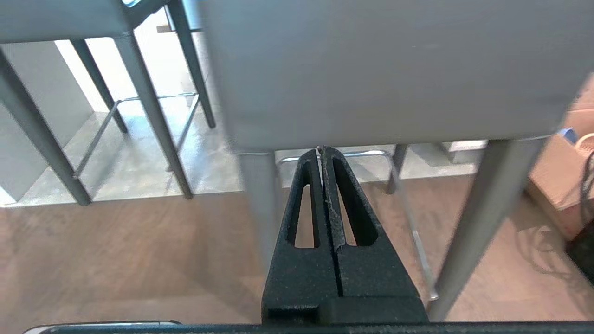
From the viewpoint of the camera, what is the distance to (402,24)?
0.828 ft

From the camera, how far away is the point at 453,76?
11.30 inches

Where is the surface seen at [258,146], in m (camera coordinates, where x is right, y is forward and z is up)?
(-0.045, 0.329, 0.024)

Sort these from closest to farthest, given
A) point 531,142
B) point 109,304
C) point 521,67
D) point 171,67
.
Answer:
point 521,67, point 531,142, point 109,304, point 171,67

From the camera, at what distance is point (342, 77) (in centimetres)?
28.2

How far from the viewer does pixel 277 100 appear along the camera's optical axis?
295mm

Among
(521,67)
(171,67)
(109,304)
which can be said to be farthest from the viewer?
(171,67)

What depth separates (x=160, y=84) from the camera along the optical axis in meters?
1.63

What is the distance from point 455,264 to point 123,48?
2.681ft

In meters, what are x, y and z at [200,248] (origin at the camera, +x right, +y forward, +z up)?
(-0.282, 0.856, -0.231)

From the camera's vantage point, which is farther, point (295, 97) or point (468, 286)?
point (468, 286)

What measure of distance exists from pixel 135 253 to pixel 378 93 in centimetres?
83.9

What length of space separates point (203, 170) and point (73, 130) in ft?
2.23

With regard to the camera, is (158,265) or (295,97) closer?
(295,97)

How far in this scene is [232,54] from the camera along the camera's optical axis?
262mm

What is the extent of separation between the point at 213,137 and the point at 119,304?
69.6 centimetres

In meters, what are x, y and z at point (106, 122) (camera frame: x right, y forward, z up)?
(-0.718, 1.103, 0.169)

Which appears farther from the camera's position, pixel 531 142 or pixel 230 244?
pixel 230 244

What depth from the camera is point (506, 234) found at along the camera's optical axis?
857 millimetres

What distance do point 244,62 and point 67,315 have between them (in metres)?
0.83

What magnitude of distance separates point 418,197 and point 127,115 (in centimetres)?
131.5

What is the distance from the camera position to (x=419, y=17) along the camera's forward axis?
0.25m

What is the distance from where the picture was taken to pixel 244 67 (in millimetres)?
271
